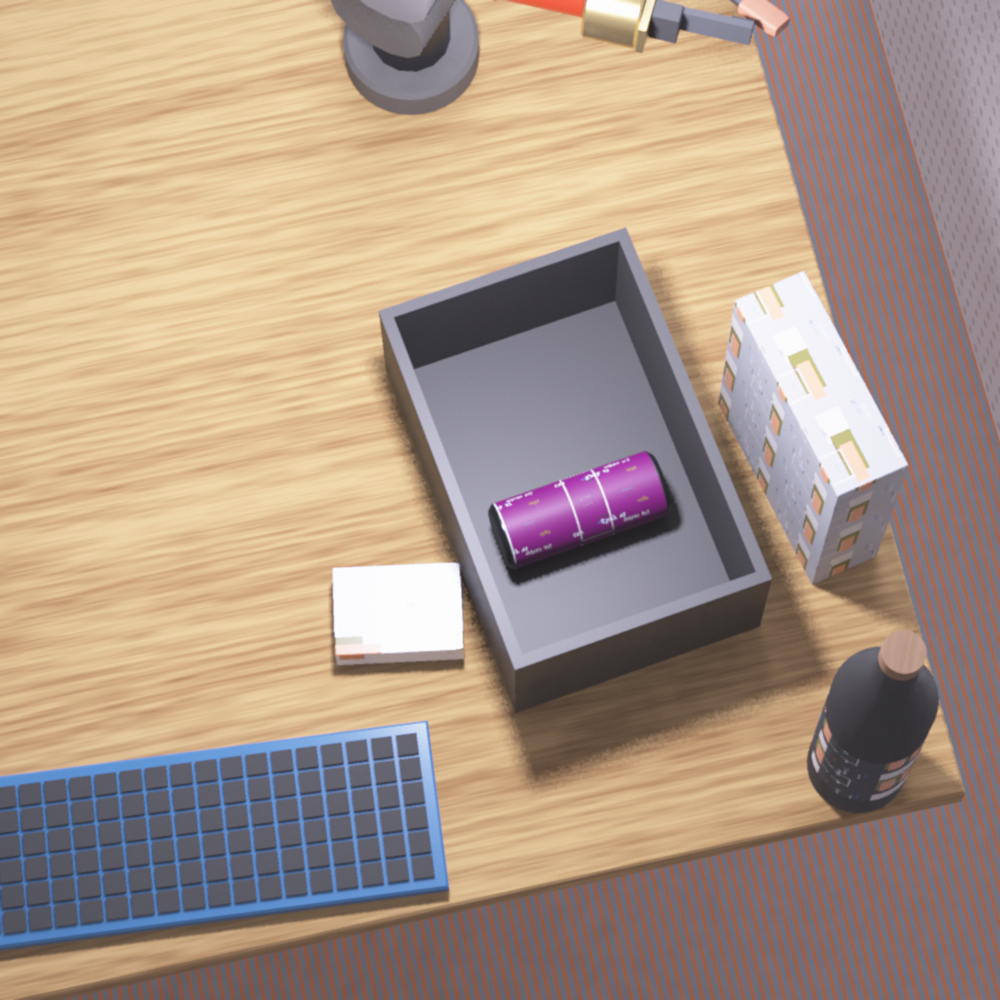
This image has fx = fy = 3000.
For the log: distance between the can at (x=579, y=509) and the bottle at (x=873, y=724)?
0.33 m

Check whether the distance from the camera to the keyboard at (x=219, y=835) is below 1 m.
no

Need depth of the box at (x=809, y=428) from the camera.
2.14 m

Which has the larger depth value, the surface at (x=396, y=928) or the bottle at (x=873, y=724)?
the surface at (x=396, y=928)

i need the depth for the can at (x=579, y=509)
2.28 m

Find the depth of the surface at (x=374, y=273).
2.40 m

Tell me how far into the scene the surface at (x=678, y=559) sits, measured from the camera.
2.32 m

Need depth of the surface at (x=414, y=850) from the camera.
2.23 m

